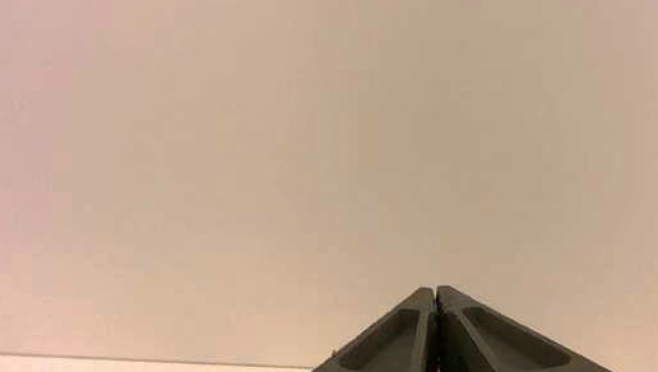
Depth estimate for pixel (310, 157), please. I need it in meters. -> Relative to the camera, pixel (310, 157) sits at a depth of 0.559 m.
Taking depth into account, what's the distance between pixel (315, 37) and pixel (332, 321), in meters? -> Measured point to point, pixel (315, 37) and pixel (332, 321) are 0.316 m apart.
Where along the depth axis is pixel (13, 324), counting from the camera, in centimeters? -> The estimated depth of pixel (13, 324) from the camera is 70.4 cm.
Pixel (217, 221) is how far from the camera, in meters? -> The z-distance from the camera to pixel (217, 221) is 0.602 m.
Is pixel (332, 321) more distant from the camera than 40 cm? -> yes
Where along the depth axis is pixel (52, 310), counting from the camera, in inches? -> Seen from the camera, pixel (52, 310) lies at a depth of 27.0 in.
